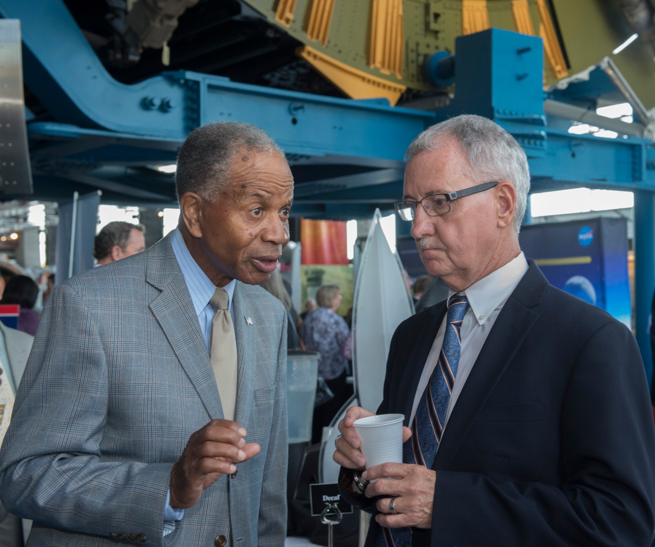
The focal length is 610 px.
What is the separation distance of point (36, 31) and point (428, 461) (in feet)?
13.1

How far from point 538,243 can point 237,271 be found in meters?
5.86

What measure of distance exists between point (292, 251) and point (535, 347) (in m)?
8.90

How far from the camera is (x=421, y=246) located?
1.75 metres

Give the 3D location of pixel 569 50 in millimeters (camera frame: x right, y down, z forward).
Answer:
(2870, -2639, 7207)

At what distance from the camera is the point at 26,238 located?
1296 inches

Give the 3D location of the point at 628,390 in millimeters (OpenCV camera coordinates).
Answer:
(665, 257, 1345)

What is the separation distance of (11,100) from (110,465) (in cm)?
272

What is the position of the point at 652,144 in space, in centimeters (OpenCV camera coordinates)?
(405, -161, 757)

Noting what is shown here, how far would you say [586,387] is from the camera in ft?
4.45

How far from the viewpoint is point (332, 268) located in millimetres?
11546

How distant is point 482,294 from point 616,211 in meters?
24.7

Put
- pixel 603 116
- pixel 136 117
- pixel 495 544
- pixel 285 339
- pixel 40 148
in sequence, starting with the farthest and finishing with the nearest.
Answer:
pixel 603 116
pixel 40 148
pixel 136 117
pixel 285 339
pixel 495 544

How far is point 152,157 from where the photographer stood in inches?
228

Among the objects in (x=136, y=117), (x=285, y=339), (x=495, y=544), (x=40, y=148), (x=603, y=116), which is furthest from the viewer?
(x=603, y=116)

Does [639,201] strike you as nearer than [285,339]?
No

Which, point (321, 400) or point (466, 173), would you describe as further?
point (321, 400)

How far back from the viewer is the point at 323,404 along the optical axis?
6.92 meters

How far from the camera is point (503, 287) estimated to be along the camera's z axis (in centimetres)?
166

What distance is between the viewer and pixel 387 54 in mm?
6389

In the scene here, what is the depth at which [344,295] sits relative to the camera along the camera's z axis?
460 inches

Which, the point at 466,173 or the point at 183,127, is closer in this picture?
the point at 466,173

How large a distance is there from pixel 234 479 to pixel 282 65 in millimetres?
8292
